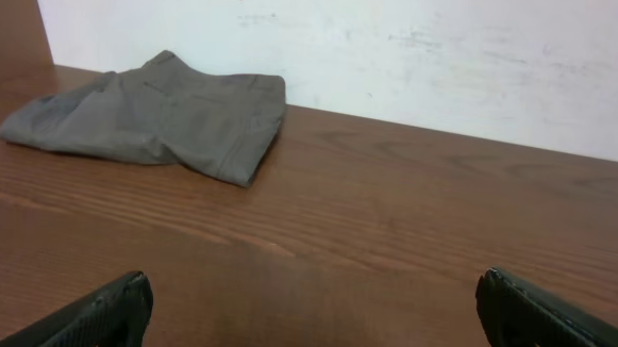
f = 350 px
Q1. What about the pale grey cloth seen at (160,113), within 300 mm of the jaw tips? Return a boolean.
A1. false

